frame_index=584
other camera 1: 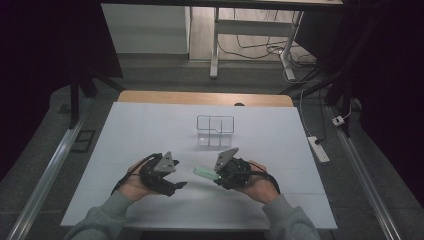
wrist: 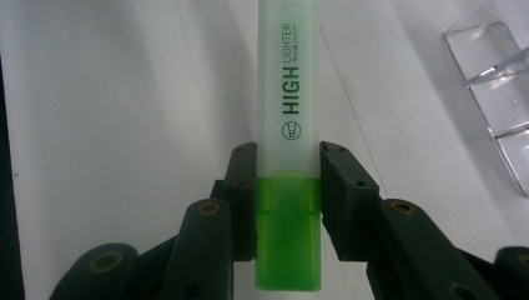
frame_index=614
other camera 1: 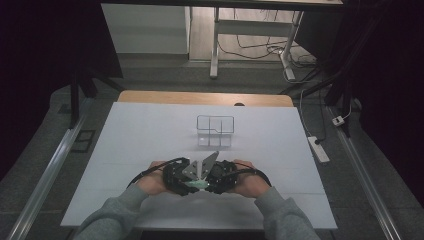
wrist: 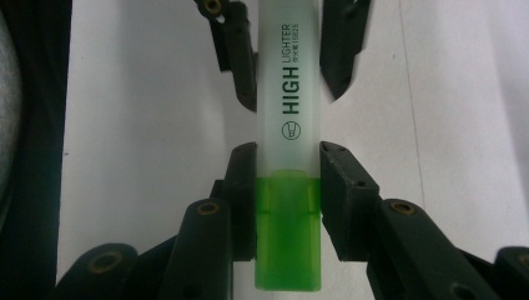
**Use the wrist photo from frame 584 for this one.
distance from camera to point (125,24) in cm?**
17.4 centimeters.

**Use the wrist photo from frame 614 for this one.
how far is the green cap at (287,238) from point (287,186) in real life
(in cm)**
1.6 centimeters.

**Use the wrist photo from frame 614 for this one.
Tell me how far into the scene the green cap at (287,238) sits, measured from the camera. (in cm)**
8.3 centimeters.

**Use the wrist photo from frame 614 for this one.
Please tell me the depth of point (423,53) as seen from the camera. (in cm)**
17.2 centimeters.

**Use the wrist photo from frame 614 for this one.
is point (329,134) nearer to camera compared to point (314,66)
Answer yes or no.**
No.

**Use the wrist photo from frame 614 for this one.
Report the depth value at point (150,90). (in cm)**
15.3 centimeters.

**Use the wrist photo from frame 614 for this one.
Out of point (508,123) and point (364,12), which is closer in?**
Point (364,12).

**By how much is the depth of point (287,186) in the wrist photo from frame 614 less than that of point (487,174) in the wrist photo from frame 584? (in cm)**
9.2 centimeters.

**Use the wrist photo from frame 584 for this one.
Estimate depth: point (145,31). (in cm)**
17.5 centimeters.

